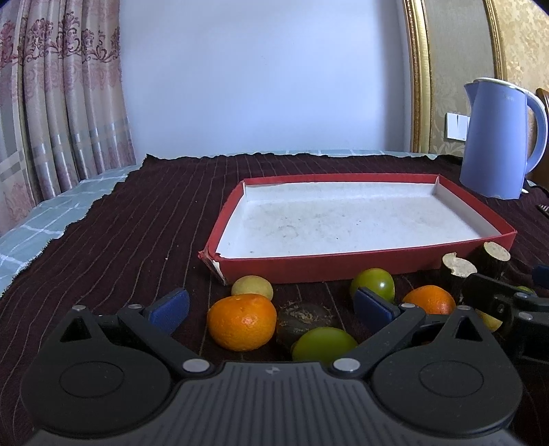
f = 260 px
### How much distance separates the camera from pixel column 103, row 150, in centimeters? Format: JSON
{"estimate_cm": 97.2}

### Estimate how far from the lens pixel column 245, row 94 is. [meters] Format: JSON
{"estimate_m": 0.889}

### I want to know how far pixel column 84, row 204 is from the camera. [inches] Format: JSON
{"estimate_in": 17.9}

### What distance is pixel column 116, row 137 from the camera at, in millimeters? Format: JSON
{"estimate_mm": 1038}

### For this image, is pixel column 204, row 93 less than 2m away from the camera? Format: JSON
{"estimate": true}

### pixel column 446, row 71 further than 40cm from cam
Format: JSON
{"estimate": true}

